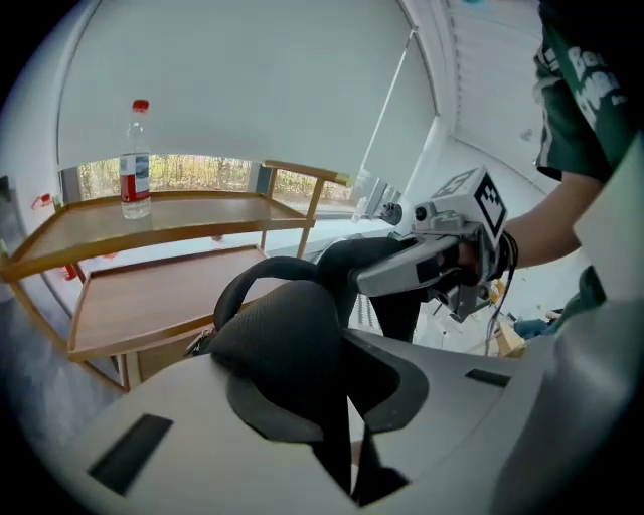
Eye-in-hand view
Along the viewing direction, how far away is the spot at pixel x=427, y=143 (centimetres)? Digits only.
217.8
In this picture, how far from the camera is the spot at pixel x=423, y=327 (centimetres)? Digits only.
123.6
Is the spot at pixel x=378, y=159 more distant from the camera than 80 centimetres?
yes
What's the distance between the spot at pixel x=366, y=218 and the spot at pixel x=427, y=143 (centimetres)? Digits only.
203.7
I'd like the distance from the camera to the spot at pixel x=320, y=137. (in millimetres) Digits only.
815
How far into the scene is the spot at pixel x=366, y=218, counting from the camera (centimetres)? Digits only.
228.8
